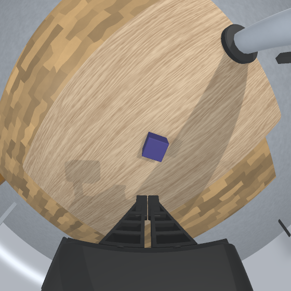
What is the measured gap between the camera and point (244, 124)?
26.3cm

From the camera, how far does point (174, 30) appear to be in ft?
0.65

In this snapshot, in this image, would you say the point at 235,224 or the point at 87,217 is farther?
the point at 235,224

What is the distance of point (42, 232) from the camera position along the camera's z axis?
168.0 centimetres

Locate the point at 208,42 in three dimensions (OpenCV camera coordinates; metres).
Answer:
(0.124, -0.202, 0.204)

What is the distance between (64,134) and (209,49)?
354 millimetres

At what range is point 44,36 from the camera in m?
0.19

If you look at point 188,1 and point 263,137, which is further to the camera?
point 263,137

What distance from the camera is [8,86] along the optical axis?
0.748 feet

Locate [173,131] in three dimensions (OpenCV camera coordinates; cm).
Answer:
(5.6, -2.7, 27.4)

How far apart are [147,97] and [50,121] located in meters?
0.22

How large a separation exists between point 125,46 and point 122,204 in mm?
368

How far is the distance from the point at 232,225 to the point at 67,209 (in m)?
2.03

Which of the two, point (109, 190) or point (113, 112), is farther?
point (109, 190)

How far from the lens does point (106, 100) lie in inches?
9.96

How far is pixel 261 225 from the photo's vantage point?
1.57 m

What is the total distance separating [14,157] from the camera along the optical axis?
1.010 ft
